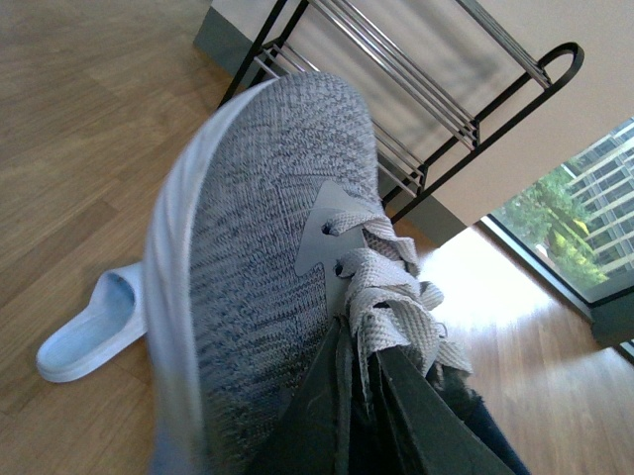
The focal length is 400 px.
<question>What's the distance from my viewpoint to the spot at pixel (419, 395)? [millimeters] Just the number.</question>
<answer>69</answer>
<question>Is it the spot at pixel (271, 126) or the spot at pixel (570, 443) that's closer to the camera?</question>
<answer>spot at pixel (271, 126)</answer>
<question>What's the depth to the spot at pixel (416, 177)? [millimeters] Just the number.</question>
<answer>971</answer>
<question>Roughly how far is the spot at pixel (271, 126) from the spot at pixel (419, 395) in the actual scene? [millimeters] Just the number.</question>
<answer>106</answer>
<question>Depth estimate for the spot at pixel (326, 258), please. [millimeters] Just the number.</question>
<answer>112</answer>
<question>The spot at pixel (295, 379) is how far from the camera? [millimeters] Just the number.</question>
<answer>98</answer>
<question>Compute the depth of the spot at pixel (239, 311) in camera coordinates. [millimeters] Just the number.</question>
<answer>108</answer>
